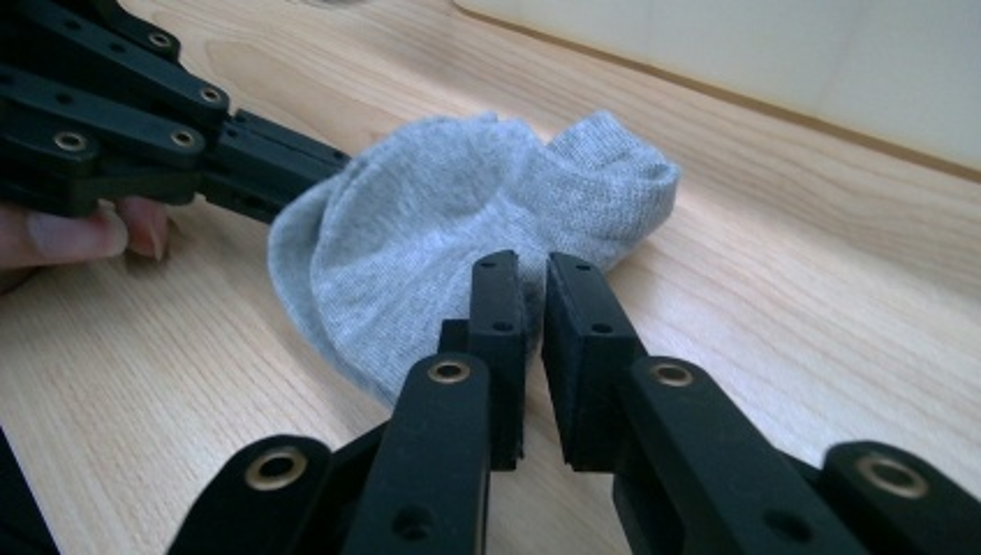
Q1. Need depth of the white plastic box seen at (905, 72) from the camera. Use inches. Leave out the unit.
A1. 5.0

